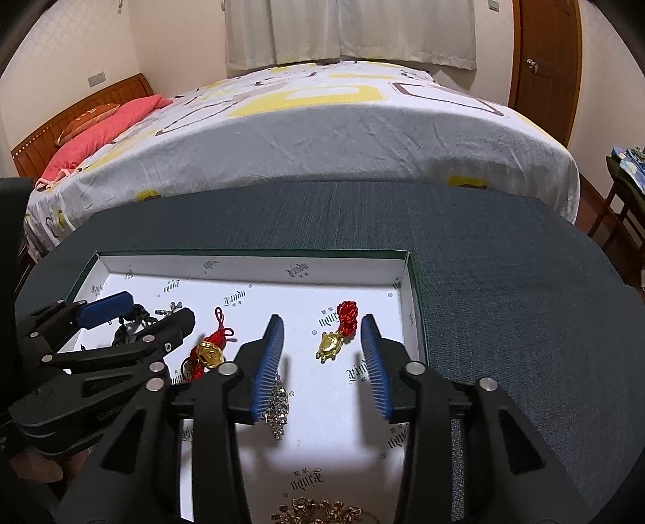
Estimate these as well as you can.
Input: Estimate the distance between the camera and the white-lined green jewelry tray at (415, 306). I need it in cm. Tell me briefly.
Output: 13.3 centimeters or so.
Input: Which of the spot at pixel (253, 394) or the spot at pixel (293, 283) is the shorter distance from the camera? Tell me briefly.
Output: The spot at pixel (253, 394) is nearer the lens.
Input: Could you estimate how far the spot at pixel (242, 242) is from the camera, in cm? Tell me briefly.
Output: Roughly 26.0 centimeters from the viewpoint.
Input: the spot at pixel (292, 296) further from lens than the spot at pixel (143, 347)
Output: yes
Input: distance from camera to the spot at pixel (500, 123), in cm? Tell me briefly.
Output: It's roughly 25.8 centimeters from the lens.
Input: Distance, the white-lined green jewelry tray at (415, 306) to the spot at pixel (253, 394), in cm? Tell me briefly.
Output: About 10.1 centimeters apart.
